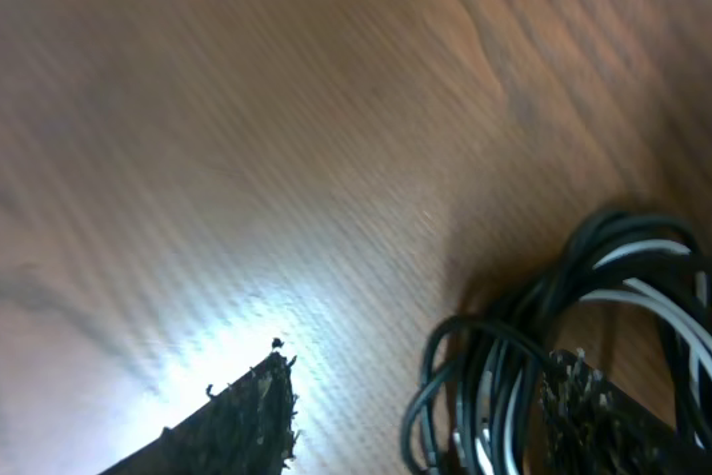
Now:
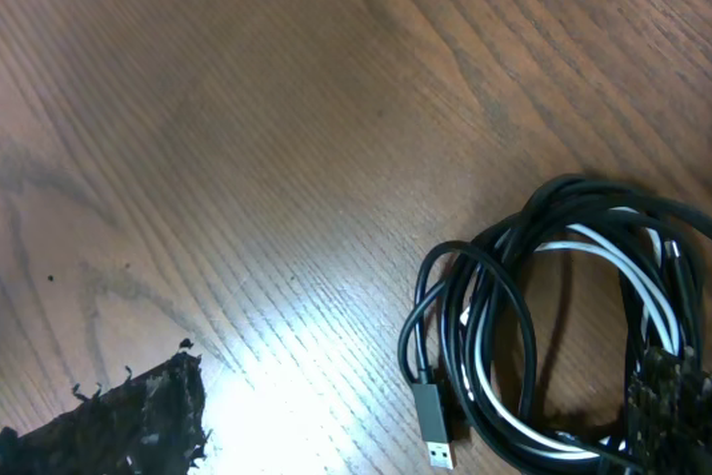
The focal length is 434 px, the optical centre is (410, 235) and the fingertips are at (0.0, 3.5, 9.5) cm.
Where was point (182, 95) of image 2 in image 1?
[113, 46]
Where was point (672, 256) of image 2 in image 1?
out of view
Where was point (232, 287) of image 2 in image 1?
[174, 302]
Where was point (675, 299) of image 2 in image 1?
out of view
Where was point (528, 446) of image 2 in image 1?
out of view
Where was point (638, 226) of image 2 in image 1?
[689, 271]
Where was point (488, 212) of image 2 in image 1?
[506, 227]
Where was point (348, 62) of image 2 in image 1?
[340, 22]
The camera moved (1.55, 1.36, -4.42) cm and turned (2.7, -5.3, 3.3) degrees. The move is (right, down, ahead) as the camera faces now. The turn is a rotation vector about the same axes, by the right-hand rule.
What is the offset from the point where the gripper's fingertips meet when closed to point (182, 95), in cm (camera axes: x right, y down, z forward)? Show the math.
Match in image 1: (113, 46)
Lens distortion: small
With the camera's turn undone = (113, 46) rotated by (-2.7, 5.3, -3.3) degrees = (164, 95)
Disparity in x = 164 - 182 = -18 px
Pixels from centre = 164 - 410 = -246 px
Depth = (focal length · move right - pixels from centre · move ahead) / disparity = (434 · 1.55 - (-246) · (-4.42)) / (-18) = (672.7 - 1087.32) / (-18) = -414.62 / (-18) = 23.0 cm
Right of the camera ≈ -12.2 cm
Down from the camera ≈ -7.5 cm
Offset = (right, down, depth) - fingertips = (-12.2, -7.5, 23.0) - (0.0, 3.5, 9.5) = (-12.2, -11.0, 13.5) cm
Is that point where the fingertips would close? no
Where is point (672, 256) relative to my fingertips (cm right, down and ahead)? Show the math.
Match in image 1: out of view, so can't triangulate
Depth by eye ≈ 17.5 cm
Right of the camera = (x - centre x) · depth / focal length = (672 - 410) · 17.5 / 434 = 10.6 cm
Down from the camera = (y - centre y) · depth / focal length = (256 - 235) · 17.5 / 434 = 0.8 cm
Offset = (right, down, depth) - fingertips = (10.6, 0.8, 17.5) - (0.0, 3.5, 9.5) = (10.6, -2.7, 8.0) cm
Is that point where the fingertips would close? no
